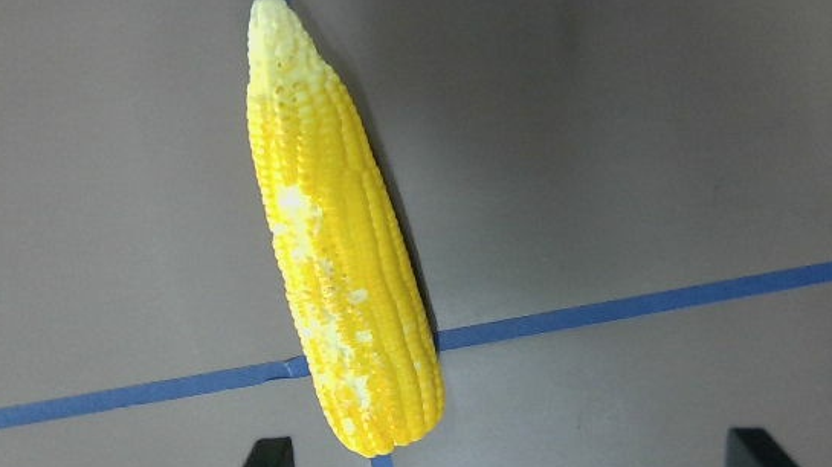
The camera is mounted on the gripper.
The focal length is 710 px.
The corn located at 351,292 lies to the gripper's left.
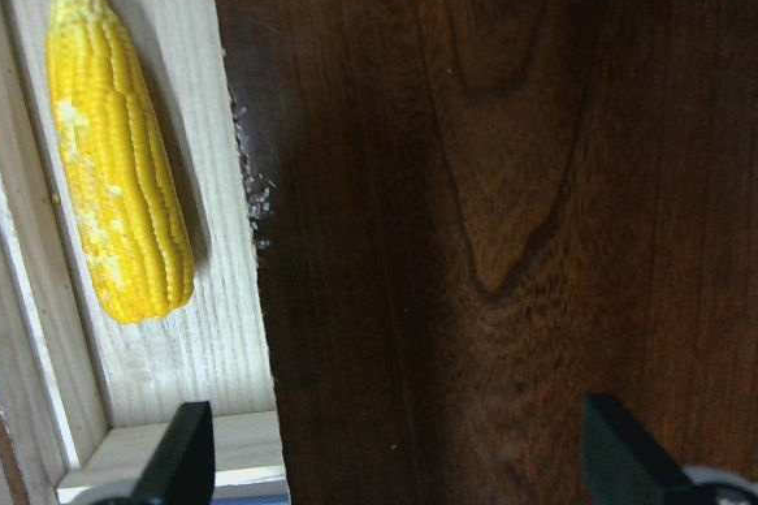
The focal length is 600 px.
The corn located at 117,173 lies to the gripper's left.
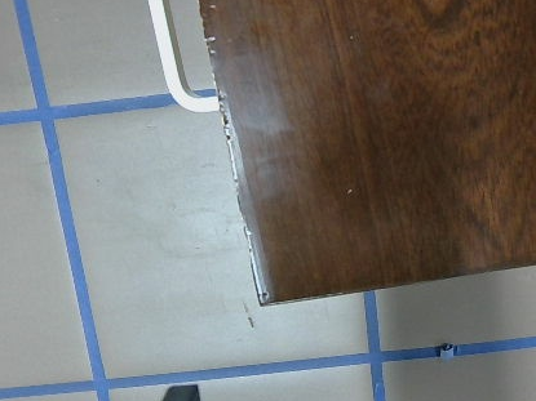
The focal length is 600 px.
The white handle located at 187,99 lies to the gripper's left.
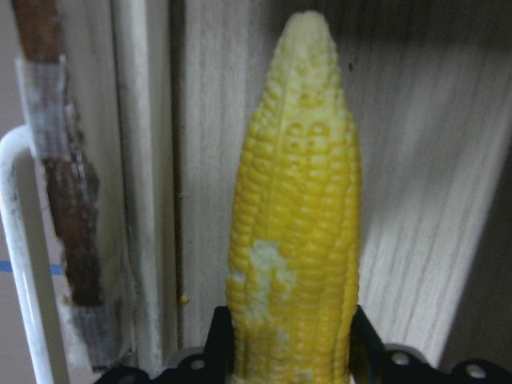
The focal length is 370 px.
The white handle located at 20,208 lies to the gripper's left.
